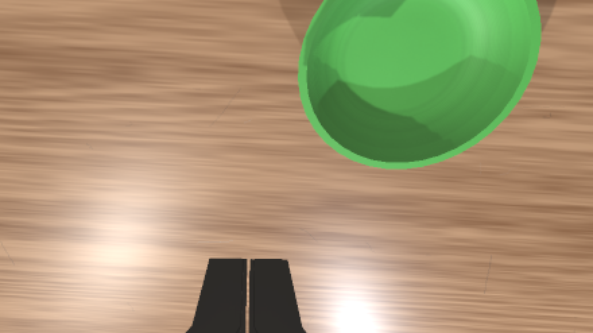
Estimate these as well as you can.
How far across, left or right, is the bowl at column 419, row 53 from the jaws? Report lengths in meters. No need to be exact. 0.06 to the right
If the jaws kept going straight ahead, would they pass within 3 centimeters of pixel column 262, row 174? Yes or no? Yes.
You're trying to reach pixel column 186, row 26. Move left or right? left
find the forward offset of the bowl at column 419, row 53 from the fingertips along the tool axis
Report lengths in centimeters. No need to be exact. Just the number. 6
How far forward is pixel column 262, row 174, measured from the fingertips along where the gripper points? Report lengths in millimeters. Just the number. 69
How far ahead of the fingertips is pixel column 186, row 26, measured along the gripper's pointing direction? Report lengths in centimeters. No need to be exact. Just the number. 7
